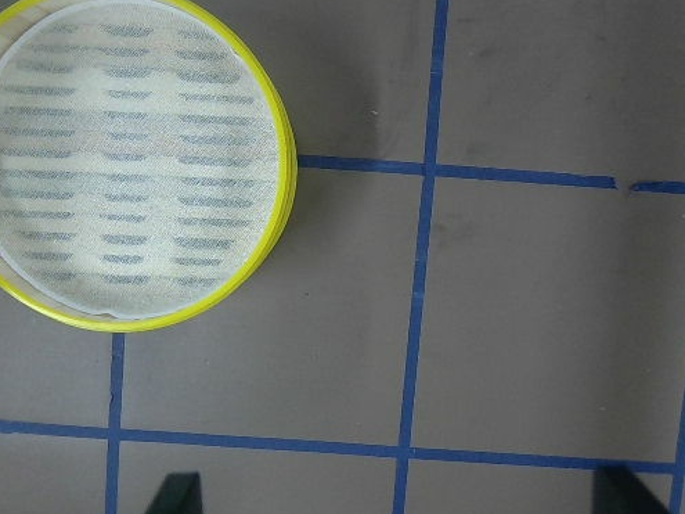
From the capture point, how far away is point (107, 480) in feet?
1.798

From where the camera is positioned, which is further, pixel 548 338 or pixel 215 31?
pixel 548 338

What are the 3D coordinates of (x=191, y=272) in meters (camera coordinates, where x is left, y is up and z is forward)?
(0.103, -0.010, 0.437)

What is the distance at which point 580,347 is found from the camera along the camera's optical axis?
21.03 inches

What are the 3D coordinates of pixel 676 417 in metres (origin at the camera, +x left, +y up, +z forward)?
(-0.283, -0.136, 0.542)

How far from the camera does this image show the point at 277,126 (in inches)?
15.43

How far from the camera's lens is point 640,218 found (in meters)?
0.521

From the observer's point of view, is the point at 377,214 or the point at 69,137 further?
the point at 377,214

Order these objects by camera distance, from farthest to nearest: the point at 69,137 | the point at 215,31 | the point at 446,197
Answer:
the point at 446,197 > the point at 69,137 > the point at 215,31

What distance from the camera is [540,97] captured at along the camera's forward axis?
20.06 inches

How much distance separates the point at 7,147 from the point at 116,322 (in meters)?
0.137

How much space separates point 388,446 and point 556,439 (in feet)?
0.470

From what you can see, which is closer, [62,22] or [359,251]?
[62,22]

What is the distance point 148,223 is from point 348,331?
0.188m

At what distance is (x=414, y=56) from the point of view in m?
0.506

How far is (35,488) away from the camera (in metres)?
0.549

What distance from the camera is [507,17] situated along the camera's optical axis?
502mm

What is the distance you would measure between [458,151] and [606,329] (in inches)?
7.61

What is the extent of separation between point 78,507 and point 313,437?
0.210m

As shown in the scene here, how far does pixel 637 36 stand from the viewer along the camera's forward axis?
0.504m

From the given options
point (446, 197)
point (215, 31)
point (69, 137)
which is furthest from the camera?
point (446, 197)

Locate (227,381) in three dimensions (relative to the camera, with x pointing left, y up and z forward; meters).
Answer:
(0.096, -0.104, 0.538)

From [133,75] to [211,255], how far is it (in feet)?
0.425
